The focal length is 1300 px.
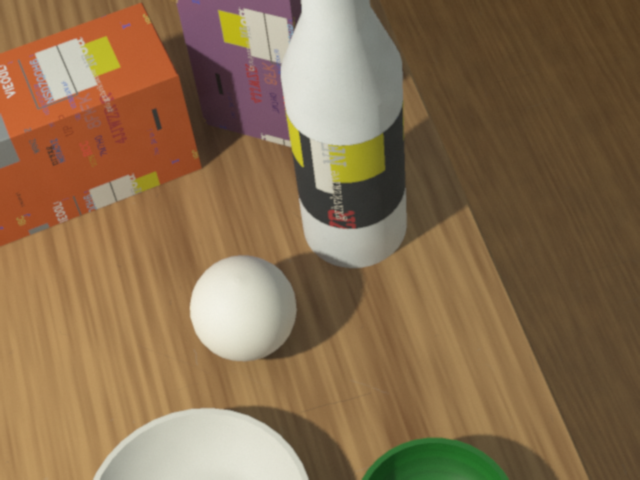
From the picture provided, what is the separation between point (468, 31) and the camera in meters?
2.014

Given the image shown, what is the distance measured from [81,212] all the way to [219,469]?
18.9 centimetres

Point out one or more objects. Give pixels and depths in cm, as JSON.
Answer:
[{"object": "ball", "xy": [243, 308], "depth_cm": 66.7}]

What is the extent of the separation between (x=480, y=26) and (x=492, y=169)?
0.276 m

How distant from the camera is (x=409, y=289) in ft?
2.386

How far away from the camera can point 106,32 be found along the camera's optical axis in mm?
731

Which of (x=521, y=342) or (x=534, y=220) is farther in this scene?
(x=534, y=220)

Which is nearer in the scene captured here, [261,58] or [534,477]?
[534,477]

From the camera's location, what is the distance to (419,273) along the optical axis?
0.733 m

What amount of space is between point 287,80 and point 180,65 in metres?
0.216

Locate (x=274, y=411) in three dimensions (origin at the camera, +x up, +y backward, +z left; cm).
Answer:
(-9.2, -69.2, 2.4)

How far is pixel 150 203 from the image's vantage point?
773 mm

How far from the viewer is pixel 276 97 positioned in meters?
0.751

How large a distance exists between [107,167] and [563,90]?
4.260 ft

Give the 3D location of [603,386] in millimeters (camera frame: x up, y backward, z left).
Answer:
(-188, -1667, -365)

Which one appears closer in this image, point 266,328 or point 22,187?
point 266,328

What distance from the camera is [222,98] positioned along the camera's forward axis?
0.772 metres

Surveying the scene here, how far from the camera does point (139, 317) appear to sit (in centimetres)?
73.0
